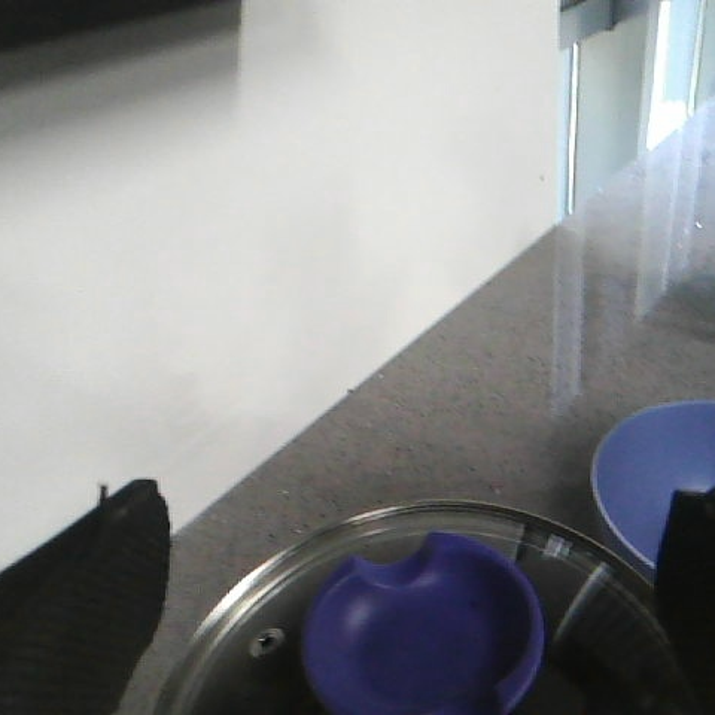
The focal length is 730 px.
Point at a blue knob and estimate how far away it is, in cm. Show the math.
Position in the image: (423, 627)
Opposite edges: (304, 623), (544, 623)
Size in pixels = 544 - 304 = 240 px
True size ≈ 6.2 cm
Depth = focal length · true size / size in pixels = 730 · 6.2 / 240 = 18.9 cm
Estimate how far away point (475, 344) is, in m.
0.623
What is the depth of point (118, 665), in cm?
9.2
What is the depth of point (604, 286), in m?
0.692
